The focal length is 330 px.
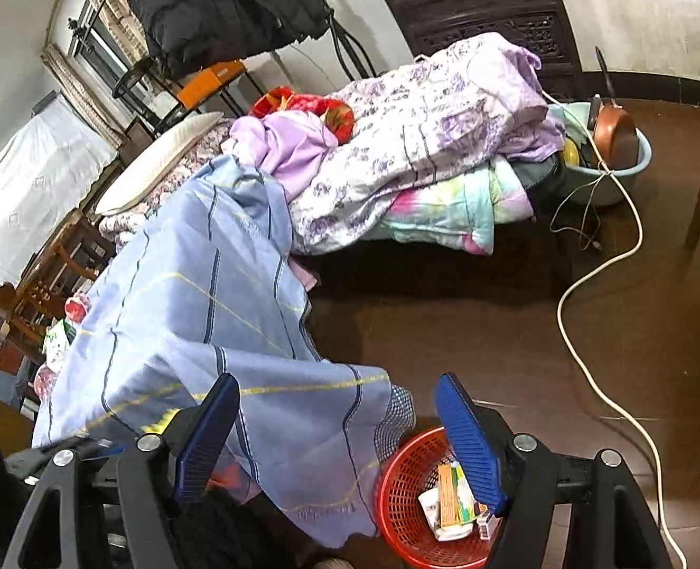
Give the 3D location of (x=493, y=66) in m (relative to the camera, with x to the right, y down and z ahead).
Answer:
(0.213, -0.323, 0.367)

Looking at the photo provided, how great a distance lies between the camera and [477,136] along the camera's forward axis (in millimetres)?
420

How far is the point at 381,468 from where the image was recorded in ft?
1.41

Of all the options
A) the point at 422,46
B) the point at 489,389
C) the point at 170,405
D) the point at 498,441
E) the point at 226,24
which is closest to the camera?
the point at 498,441

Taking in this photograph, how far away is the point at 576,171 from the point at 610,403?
18.97 inches

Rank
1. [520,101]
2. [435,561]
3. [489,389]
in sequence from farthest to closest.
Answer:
[489,389] → [520,101] → [435,561]

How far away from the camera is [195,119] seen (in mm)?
1294

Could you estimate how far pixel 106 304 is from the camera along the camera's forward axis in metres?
0.38

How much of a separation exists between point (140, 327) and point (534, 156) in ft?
1.81

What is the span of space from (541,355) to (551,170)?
35.1 cm

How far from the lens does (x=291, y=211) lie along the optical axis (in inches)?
25.69

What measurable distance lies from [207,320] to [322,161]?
46.1cm

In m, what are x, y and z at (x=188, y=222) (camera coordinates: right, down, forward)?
(-0.243, -0.096, 0.443)

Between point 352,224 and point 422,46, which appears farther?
point 422,46

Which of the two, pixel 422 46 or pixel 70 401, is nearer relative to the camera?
pixel 70 401

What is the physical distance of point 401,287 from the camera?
825mm

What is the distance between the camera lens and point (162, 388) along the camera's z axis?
0.25m

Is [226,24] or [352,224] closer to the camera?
[352,224]

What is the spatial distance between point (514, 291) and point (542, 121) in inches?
15.10

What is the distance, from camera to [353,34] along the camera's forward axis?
1.16 metres

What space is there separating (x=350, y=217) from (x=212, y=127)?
115.6cm

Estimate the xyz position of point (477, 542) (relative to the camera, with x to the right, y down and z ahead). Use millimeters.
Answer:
(198, 386, 348)

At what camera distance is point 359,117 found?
2.818 ft
